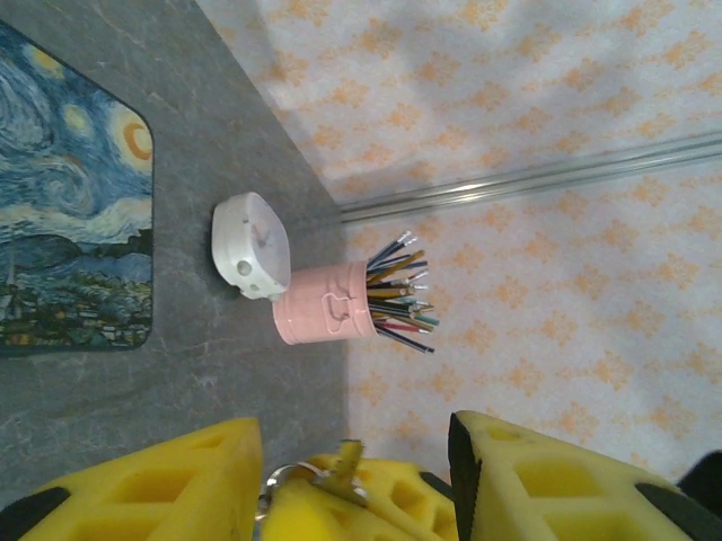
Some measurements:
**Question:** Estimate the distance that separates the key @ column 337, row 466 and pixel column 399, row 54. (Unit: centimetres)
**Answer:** Approximately 55.7 centimetres

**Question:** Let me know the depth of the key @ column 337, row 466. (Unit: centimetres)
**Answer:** Approximately 11.8 centimetres

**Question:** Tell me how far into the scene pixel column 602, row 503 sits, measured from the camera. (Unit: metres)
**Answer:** Approximately 0.058 metres

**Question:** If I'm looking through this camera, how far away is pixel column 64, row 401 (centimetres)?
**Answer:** Approximately 25.4 centimetres

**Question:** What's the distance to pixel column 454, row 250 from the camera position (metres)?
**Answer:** Approximately 0.804 metres

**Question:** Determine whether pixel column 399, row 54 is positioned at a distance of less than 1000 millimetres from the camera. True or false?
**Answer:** True

